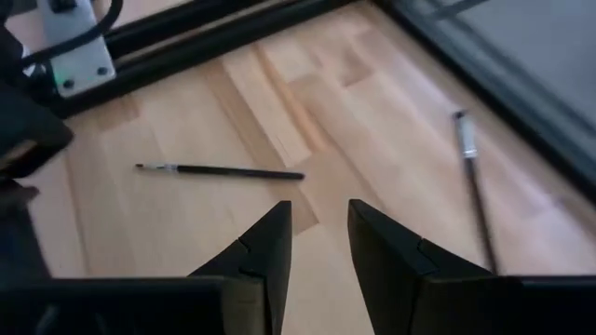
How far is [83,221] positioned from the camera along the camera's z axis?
237 mm

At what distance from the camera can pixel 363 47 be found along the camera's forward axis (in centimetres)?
31.5

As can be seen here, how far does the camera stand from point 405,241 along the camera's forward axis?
7.3cm

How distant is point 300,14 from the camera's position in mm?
330

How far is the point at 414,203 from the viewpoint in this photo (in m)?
0.24

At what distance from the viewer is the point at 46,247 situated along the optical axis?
0.23 meters

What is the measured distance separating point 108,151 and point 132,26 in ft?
0.46

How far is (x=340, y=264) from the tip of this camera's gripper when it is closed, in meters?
0.12

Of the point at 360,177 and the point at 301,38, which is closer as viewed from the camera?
the point at 360,177

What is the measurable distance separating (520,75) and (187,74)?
1.102 ft

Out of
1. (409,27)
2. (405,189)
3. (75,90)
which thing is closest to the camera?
(405,189)

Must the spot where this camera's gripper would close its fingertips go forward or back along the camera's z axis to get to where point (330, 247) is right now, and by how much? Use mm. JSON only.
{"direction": "forward", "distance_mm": 113}

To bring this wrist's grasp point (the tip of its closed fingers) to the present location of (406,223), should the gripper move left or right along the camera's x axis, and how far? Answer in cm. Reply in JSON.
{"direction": "right", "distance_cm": 7.3}

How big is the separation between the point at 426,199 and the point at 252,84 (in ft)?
0.62

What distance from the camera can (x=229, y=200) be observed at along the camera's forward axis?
0.24 metres

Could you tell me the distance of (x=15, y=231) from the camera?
14.1 centimetres

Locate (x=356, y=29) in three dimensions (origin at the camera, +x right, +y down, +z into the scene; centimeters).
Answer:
(6.5, -14.8, 32.8)

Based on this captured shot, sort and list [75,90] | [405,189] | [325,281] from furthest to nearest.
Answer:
[75,90]
[405,189]
[325,281]

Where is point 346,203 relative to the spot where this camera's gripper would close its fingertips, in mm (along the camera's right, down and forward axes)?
(29, 11, 128)

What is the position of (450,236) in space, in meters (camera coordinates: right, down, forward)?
(0.114, 0.053, 0.223)

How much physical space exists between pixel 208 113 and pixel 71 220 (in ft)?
0.46

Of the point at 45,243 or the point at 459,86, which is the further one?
the point at 459,86

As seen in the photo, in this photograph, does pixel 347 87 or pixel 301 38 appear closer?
pixel 347 87

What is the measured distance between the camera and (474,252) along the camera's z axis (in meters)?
0.22

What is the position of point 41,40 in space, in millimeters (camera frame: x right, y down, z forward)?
(-276, -135, 324)

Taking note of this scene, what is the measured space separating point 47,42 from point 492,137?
43.1 centimetres

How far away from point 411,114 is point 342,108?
62 millimetres
